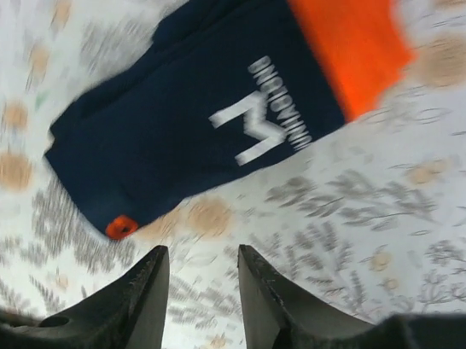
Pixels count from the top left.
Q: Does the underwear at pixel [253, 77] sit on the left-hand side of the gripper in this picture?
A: Nope
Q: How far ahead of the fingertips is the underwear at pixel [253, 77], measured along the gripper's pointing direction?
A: 4.0 in
